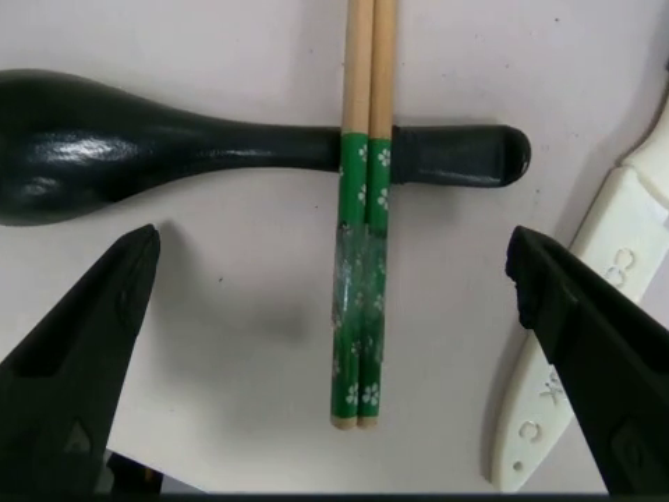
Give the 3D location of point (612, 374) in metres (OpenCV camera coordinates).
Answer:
(0.048, 0.022, 0.082)

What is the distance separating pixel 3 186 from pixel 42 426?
7.5cm

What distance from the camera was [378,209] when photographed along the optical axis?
12.1cm

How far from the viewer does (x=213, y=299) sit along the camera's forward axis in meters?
0.140

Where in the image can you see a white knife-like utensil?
[613,279]

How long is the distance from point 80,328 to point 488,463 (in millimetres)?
148

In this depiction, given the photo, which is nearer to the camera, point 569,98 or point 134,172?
point 134,172

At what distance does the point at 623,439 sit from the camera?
0.080 m

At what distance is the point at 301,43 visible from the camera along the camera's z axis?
14.0cm

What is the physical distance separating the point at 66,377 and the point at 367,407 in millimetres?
77

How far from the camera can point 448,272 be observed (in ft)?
0.514

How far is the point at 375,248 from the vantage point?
120mm

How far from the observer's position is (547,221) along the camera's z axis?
0.163m

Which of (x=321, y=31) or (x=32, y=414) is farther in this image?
(x=321, y=31)

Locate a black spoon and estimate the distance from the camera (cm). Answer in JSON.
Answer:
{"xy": [141, 140], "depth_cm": 10.8}

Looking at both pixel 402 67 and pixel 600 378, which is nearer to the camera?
pixel 600 378

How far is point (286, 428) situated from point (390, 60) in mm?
118

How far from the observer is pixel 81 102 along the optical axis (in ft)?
0.343

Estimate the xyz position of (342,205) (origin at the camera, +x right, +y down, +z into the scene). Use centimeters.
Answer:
(0.2, -1.2, 11.9)
